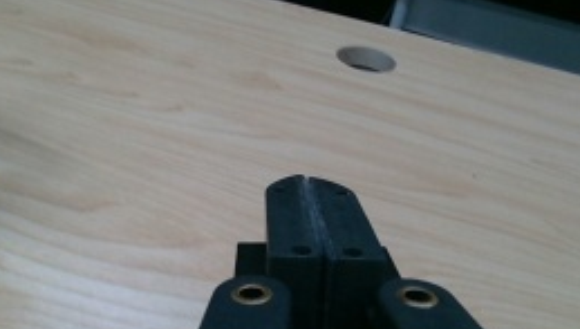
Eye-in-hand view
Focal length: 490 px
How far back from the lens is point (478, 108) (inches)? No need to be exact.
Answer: 15
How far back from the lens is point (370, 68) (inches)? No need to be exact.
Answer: 16
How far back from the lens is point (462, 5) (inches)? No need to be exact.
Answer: 62
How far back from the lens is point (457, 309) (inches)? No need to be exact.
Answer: 3
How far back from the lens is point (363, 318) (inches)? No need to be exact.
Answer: 3
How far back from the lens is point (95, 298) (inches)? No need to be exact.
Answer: 7
